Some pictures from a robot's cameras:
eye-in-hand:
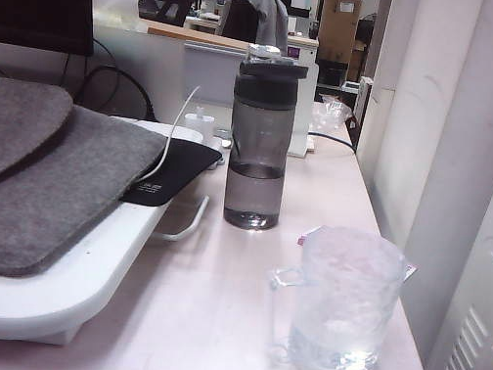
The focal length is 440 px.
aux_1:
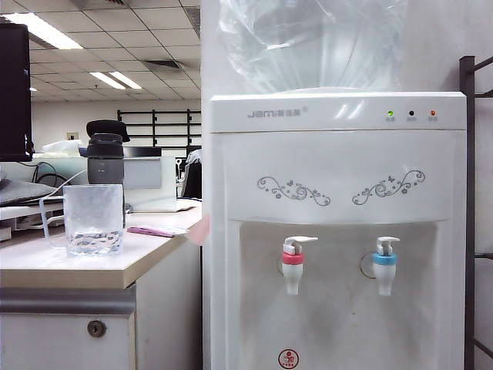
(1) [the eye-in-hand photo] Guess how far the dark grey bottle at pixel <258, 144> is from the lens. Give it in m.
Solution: The distance between the lens and the dark grey bottle at pixel <258, 144> is 0.480 meters.
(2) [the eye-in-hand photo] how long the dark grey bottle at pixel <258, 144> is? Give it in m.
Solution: Physically, the dark grey bottle at pixel <258, 144> is about 0.196 meters in length.
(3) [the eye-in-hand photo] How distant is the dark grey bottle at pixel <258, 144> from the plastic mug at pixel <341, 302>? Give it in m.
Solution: The plastic mug at pixel <341, 302> and the dark grey bottle at pixel <258, 144> are 0.234 meters apart.
